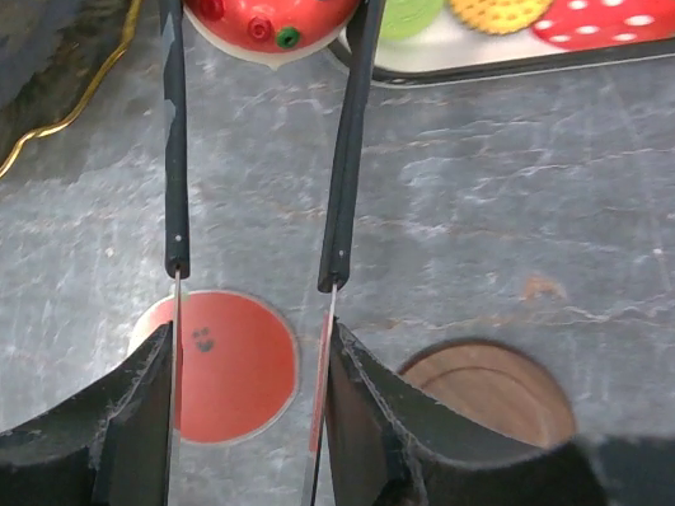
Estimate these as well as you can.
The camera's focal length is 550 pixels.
Input: What's the z-distance of pixel <519, 256> from the camera?
Output: Around 10.7 inches.
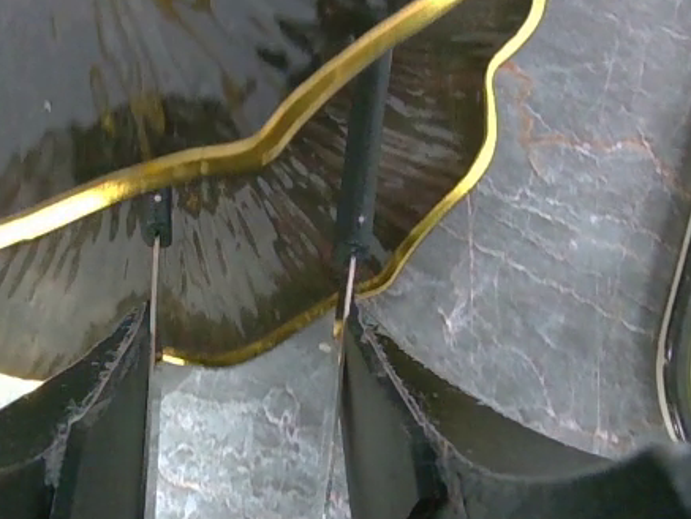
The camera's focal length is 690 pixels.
Input: What's the z-distance of pixel <451, 18> from the camera?
Output: Around 7.6 inches.
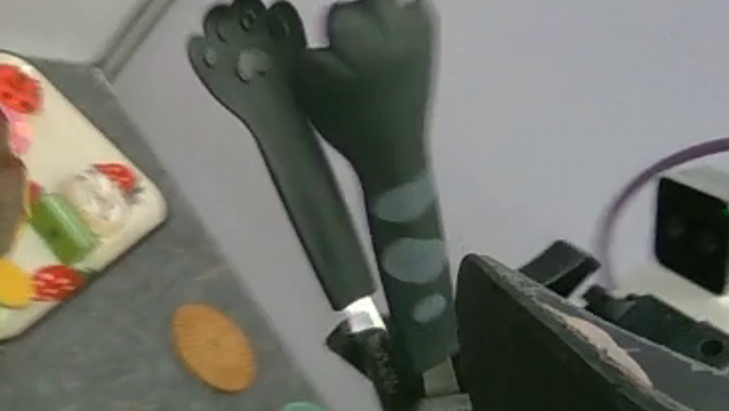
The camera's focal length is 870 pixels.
Input: What's the z-distance of pixel <714, 356> from the camera?
Output: Around 12.6 inches.
